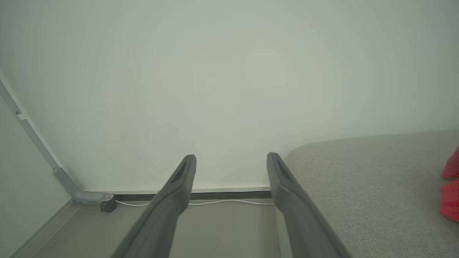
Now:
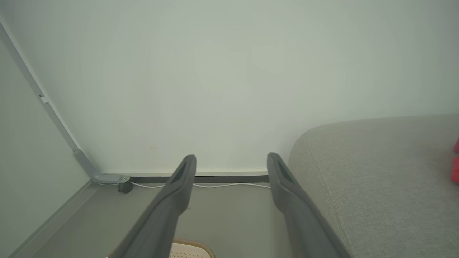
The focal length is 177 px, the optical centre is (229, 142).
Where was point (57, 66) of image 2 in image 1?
[35, 81]
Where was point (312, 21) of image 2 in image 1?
[298, 37]
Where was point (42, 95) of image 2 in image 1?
[19, 112]
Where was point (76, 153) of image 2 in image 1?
[56, 171]
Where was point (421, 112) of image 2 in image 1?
[410, 126]
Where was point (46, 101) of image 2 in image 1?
[23, 118]
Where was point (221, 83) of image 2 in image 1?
[207, 98]
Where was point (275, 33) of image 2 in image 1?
[261, 49]
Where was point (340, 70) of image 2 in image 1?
[328, 85]
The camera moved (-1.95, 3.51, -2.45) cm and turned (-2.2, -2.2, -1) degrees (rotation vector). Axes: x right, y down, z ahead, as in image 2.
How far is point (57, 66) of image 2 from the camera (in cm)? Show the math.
Same point in image 1: (35, 81)
Lens distortion: too large to triangulate
Depth ~ 64.2 cm
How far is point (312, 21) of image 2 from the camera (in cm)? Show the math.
Same point in image 1: (298, 37)
Lens distortion: small
Without the rotation = (298, 37) rotated by (2.2, 2.2, 1) degrees = (310, 27)
Shift in y = 27 - 21 = 6 px, too small to triangulate
Depth ~ 46.3 cm
